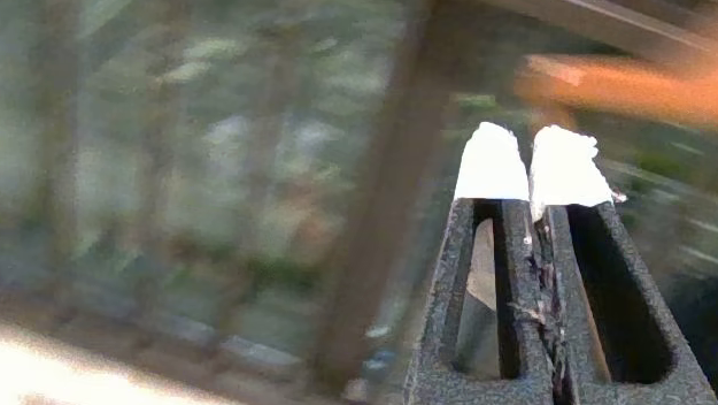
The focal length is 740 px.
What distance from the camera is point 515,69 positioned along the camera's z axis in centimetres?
77.7

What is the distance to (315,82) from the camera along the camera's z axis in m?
0.87

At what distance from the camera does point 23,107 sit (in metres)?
1.05

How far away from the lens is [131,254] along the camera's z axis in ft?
3.88

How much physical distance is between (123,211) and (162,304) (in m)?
0.18

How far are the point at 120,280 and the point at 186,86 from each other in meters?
0.42

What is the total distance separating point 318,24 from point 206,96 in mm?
192

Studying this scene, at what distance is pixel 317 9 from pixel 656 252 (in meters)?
0.49

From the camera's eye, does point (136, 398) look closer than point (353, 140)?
No

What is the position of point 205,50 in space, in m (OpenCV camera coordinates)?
(-0.178, -0.179, 0.895)

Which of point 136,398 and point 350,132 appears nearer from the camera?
point 350,132

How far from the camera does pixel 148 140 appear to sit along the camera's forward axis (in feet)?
3.35

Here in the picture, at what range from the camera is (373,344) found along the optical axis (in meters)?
1.12

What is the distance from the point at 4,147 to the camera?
1.11 metres

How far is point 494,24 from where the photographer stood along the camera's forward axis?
29.39 inches

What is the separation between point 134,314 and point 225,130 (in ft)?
1.45

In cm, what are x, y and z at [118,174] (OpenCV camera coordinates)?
(-32.9, -4.0, 107.9)

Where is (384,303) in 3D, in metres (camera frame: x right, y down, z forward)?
(0.036, 0.139, 1.045)

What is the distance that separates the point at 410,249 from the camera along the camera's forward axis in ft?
3.20

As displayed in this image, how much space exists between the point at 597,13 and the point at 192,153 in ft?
1.85
